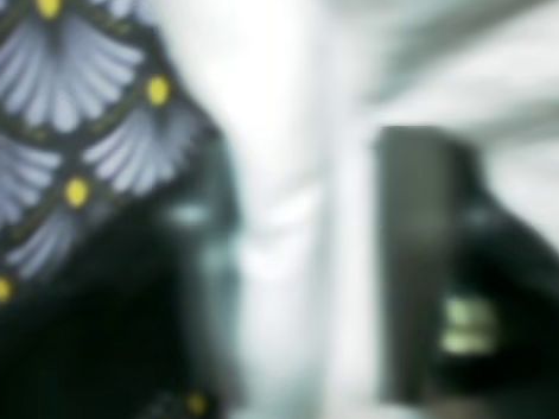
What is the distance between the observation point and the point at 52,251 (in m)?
0.145

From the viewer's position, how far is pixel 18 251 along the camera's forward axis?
0.471 ft

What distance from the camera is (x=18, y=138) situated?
137 millimetres

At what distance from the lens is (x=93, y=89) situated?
13.6 centimetres

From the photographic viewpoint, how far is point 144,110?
0.457 ft

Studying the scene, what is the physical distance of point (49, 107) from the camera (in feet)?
0.445
